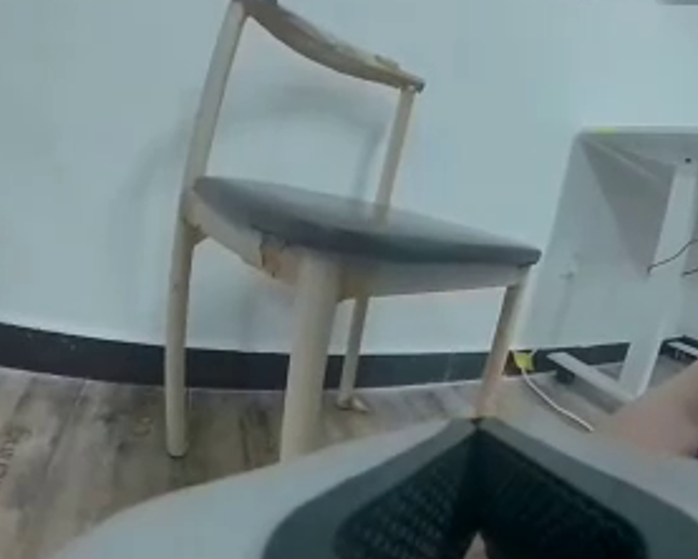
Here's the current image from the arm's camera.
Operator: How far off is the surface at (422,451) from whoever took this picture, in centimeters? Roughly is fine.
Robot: About 9 cm
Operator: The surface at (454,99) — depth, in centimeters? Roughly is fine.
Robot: About 78 cm
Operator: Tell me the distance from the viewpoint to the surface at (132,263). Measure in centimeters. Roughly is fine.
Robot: About 70 cm
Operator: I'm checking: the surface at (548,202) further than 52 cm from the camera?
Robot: Yes
